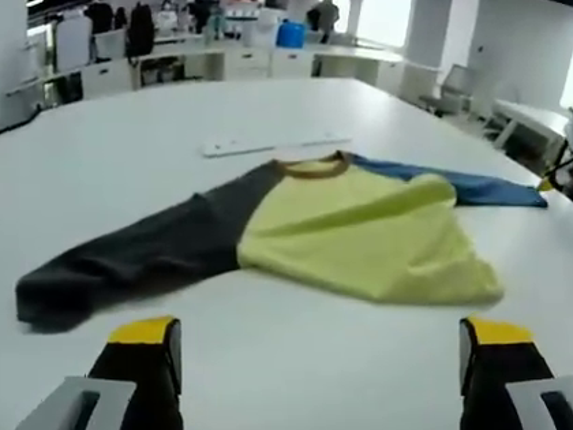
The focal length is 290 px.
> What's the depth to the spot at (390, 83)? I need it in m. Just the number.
2.829
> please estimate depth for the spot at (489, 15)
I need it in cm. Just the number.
296.4
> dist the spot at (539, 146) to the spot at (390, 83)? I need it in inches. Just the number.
68.7
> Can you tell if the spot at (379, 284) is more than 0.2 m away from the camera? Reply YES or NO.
YES
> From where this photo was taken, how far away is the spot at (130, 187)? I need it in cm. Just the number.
39.0
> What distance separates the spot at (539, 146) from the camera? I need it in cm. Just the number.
180.3
